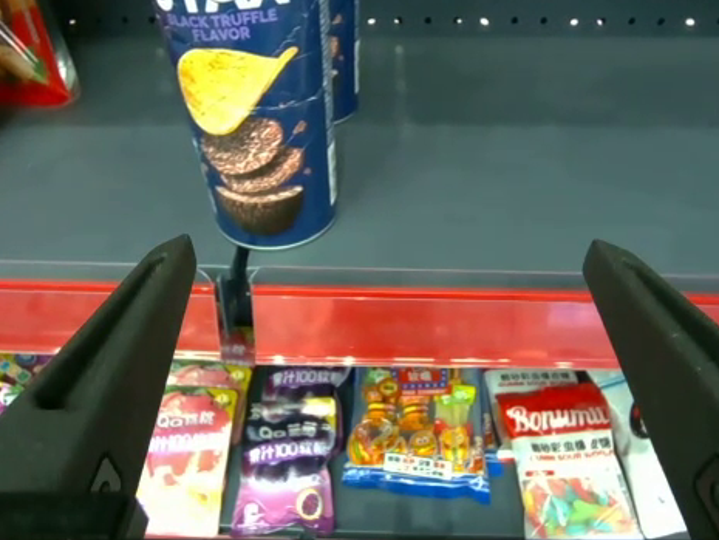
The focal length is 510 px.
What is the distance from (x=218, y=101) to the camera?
0.21 meters

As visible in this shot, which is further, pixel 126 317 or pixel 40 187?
pixel 40 187

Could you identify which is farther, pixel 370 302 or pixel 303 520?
pixel 303 520

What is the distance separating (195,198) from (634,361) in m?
0.25

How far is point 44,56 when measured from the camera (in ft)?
1.24

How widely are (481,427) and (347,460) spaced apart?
0.546 ft

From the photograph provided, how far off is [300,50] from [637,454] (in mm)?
608

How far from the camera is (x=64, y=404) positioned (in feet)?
0.26

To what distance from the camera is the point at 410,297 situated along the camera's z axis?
0.792 feet

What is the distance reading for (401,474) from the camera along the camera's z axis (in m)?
0.58

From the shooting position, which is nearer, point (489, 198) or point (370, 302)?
point (370, 302)

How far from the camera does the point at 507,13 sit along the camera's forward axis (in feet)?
1.46

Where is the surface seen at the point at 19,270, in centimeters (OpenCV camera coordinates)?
(-17.5, 0.0, 25.9)

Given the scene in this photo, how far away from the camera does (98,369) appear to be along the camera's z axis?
0.275ft

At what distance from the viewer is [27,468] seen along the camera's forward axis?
0.216 feet

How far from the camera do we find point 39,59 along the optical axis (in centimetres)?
37.5

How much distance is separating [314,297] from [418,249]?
58 millimetres

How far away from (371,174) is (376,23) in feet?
0.71

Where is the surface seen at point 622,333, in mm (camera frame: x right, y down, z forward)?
(55, 13, 108)

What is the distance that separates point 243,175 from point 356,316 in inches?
3.29

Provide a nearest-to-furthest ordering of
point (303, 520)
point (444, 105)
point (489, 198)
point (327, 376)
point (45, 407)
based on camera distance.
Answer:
point (45, 407) → point (489, 198) → point (444, 105) → point (303, 520) → point (327, 376)

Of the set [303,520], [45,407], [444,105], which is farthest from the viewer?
[303,520]

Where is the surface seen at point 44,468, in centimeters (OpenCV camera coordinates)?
(-4.2, 2.6, 6.6)
